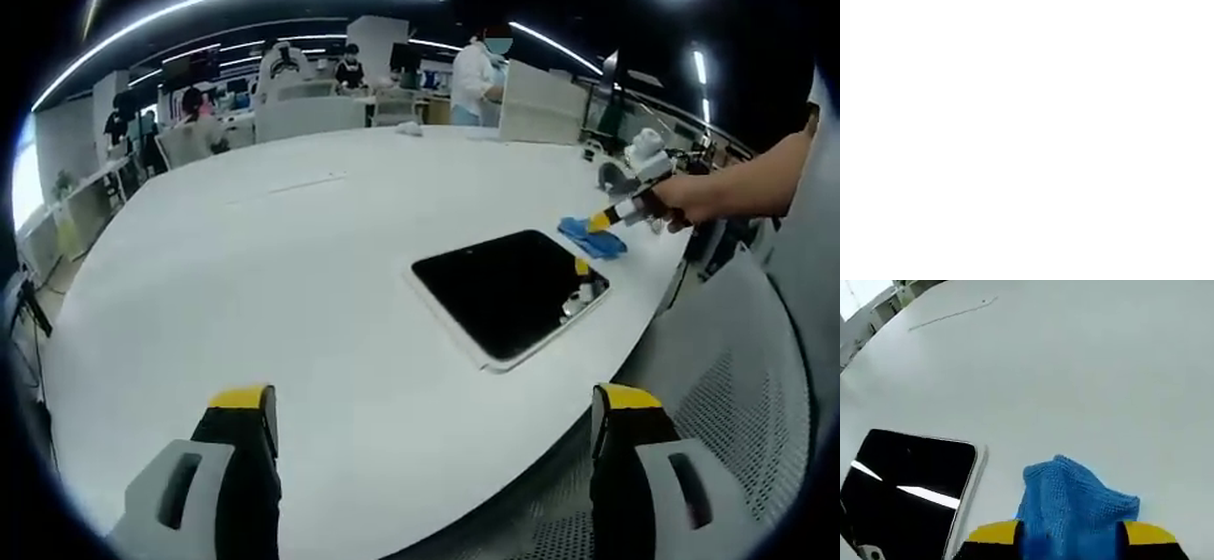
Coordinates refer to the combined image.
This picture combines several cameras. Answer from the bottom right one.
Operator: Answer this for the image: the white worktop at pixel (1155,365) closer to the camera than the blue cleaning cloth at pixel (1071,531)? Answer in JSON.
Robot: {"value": false}
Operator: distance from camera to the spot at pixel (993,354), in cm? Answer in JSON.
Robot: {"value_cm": 29.6}
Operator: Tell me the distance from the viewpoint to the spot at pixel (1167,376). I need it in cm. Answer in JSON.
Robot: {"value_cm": 18.5}
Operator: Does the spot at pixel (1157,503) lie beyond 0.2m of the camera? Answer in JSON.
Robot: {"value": false}
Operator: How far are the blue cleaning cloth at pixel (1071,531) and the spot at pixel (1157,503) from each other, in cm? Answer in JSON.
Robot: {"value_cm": 6.5}
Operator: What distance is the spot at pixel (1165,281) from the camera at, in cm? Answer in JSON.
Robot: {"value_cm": 33.1}
